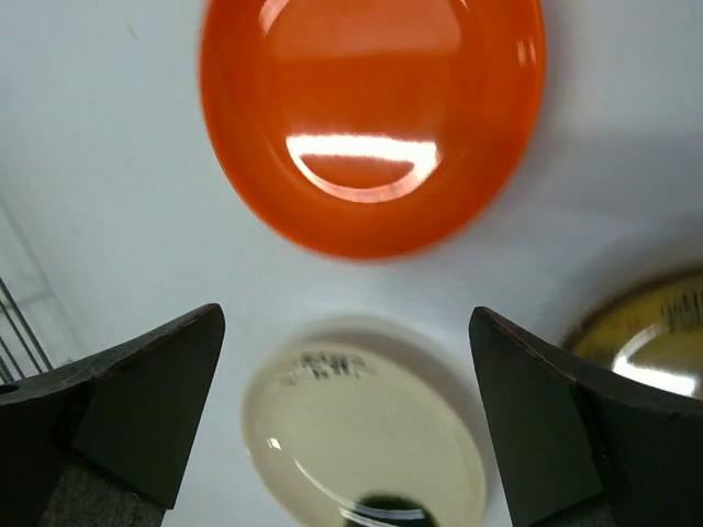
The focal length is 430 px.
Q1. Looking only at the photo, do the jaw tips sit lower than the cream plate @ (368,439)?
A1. no

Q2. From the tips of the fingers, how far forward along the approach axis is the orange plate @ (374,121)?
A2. 92mm

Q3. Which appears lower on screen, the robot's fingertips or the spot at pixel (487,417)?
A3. the spot at pixel (487,417)

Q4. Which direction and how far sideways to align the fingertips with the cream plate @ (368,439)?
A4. 10mm to the right

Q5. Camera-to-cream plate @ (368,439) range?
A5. 257mm

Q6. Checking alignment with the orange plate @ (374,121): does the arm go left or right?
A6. right

